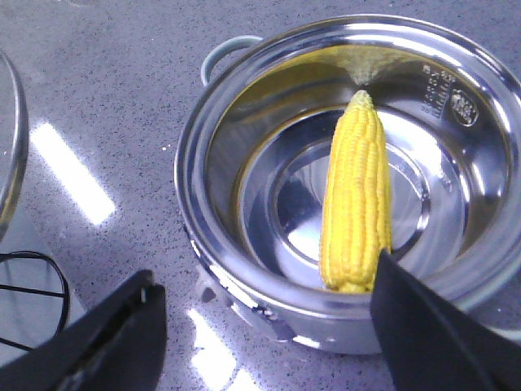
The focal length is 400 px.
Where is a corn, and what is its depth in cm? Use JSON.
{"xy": [355, 235], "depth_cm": 27.2}
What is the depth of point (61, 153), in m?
0.499
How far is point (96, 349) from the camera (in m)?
0.076
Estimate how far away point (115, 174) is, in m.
0.467
